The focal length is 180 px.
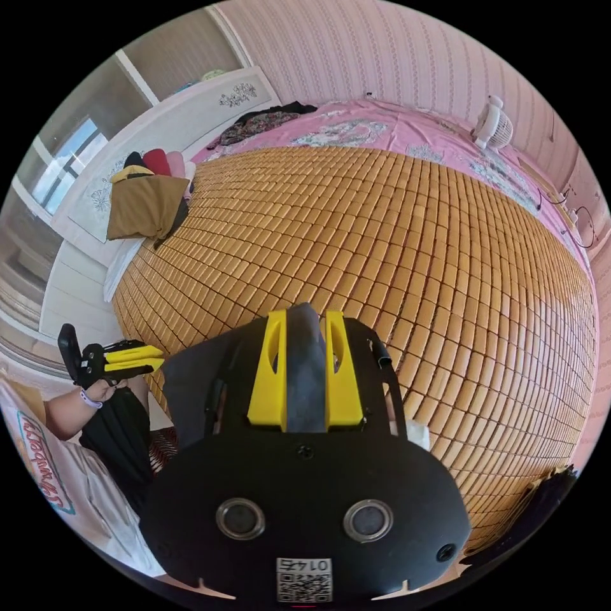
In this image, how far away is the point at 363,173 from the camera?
339mm

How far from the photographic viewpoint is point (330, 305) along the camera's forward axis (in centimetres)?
25.4

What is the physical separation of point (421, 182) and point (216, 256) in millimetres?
500

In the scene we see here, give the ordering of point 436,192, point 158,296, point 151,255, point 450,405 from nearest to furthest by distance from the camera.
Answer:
1. point 450,405
2. point 436,192
3. point 158,296
4. point 151,255

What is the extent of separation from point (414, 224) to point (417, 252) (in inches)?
2.51

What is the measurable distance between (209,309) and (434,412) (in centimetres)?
39.8

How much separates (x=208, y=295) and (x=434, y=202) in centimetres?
50.0

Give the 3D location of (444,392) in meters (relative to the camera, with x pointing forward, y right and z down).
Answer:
(0.175, 0.179, 0.104)

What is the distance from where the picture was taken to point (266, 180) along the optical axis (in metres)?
0.418

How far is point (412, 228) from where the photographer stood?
10.35 inches

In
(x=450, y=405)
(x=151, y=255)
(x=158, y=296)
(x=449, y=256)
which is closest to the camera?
(x=450, y=405)

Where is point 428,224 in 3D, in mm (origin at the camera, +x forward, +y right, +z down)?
(257, 221, -157)

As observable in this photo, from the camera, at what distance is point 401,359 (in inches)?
8.02

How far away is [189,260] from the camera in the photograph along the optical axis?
0.372m

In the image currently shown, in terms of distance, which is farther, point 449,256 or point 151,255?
point 151,255

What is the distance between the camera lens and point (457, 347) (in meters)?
0.189

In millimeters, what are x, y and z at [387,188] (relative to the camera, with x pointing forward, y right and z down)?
(308, 176, -265)

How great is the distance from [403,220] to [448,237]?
0.293 ft

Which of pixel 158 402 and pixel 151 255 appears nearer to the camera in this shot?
pixel 158 402

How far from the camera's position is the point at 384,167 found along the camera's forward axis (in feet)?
1.101

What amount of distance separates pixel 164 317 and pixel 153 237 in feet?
1.168

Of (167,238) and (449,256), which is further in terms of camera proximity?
(167,238)

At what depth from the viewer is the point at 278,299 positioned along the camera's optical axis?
28.3 cm
